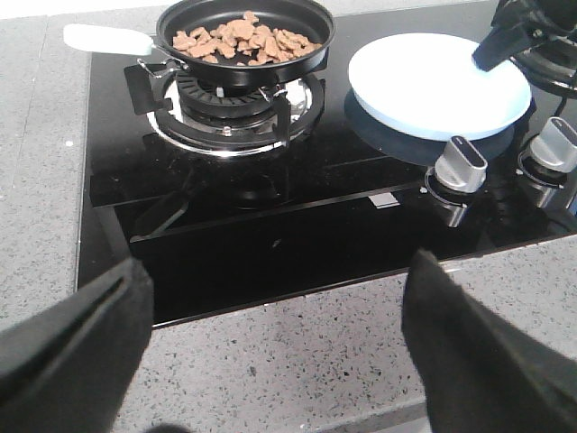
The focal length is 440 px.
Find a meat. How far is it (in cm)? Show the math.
Position in the image: (244, 38)
Opposite edges: (172, 37), (308, 37)
Size in the image = 308 - 172 = 136 px
Real size ≈ 13.2 cm
Depth = focal length × real size / size in the image = 440 × 13.2 / 136 = 42.7 cm
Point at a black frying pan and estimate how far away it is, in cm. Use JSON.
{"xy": [194, 22], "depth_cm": 45.3}
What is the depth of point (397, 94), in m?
0.48
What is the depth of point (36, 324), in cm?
7.3
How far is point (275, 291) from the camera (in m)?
0.32
